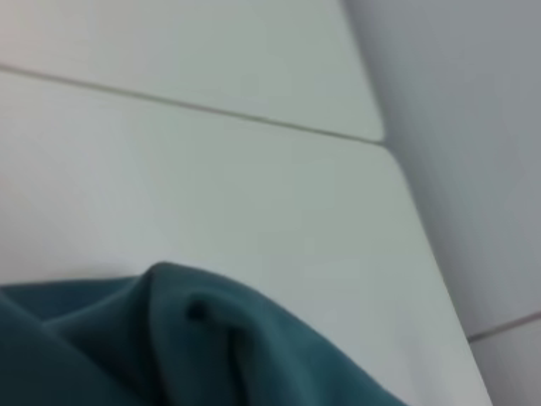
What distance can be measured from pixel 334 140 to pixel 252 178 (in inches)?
5.65

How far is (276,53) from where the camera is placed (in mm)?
695

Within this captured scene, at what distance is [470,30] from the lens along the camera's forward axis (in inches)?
31.13

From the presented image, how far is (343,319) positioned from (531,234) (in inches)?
9.47

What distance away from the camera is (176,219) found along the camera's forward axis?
506 millimetres

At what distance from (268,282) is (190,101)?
130 mm

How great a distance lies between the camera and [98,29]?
1.708 ft

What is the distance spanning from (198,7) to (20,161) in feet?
0.797

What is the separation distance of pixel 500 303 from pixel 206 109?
0.355 m

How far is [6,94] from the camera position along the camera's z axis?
43.8cm

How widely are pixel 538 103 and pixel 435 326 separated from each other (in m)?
0.216

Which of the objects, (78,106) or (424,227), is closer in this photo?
(78,106)

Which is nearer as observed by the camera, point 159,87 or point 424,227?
point 159,87

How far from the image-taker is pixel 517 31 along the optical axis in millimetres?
767

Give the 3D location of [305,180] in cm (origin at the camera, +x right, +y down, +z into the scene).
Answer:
(2.6, -1.7, 64.7)

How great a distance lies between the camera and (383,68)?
0.839 metres

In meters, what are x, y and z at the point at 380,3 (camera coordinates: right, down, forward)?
(0.107, -0.195, 0.841)

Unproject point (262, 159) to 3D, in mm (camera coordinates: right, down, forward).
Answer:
(-6, -31, 611)

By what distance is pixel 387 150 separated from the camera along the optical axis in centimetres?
79.1

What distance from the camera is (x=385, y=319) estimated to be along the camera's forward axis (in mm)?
659

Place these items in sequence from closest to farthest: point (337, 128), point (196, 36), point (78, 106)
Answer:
point (78, 106), point (196, 36), point (337, 128)

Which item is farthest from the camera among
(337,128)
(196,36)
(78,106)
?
(337,128)
